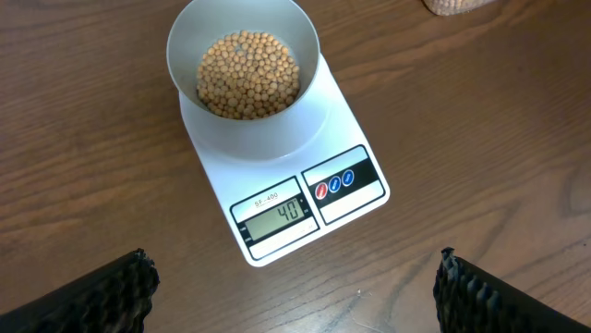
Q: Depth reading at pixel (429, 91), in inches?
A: 13.2 inches
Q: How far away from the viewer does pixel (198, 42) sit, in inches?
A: 10.3 inches
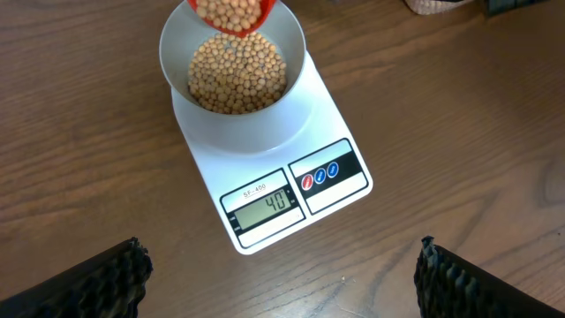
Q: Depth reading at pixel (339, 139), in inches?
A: 11.5 inches
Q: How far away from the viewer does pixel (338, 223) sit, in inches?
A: 11.8 inches
